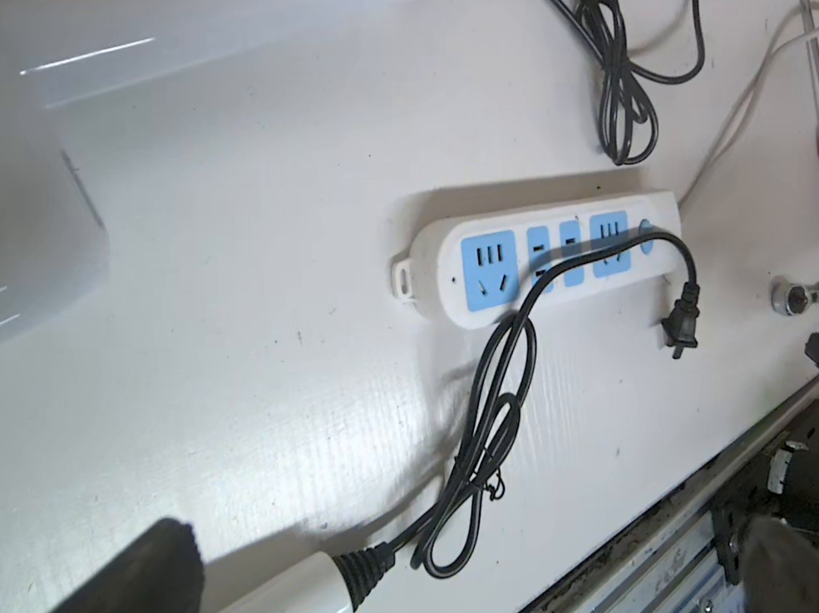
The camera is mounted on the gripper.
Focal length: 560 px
**Is nudging the black plug near (685,312) to the left in the camera frame the way to close the gap between it and the gripper?**
yes

**From the camera's point of view, which way should the gripper move to reach the black plug near (685,312), left or right?**
right

